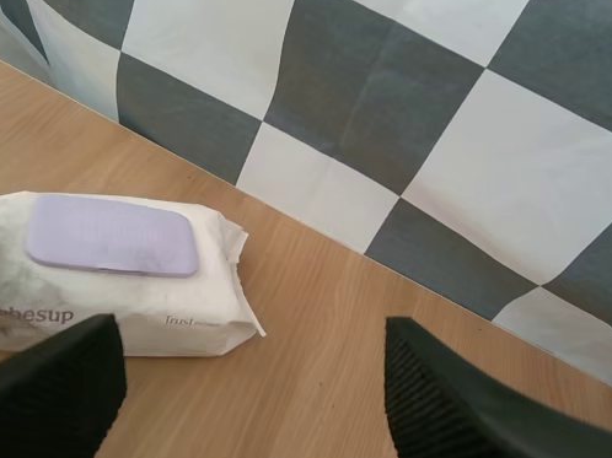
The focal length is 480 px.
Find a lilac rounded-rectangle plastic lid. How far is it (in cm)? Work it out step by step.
Location: (76, 232)
Endpoints: (29, 227), (194, 244)
Size in pixels = √((194 − 29)² + (244 − 227)²) = 166 px
Actual size ≈ 10.8 cm
Distance from the camera = focal length × actual size ÷ size in pixels = 480 × 10.8 ÷ 166 = 31.2 cm
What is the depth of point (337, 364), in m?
0.415
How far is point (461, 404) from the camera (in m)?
0.074
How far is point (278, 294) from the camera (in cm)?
44.2
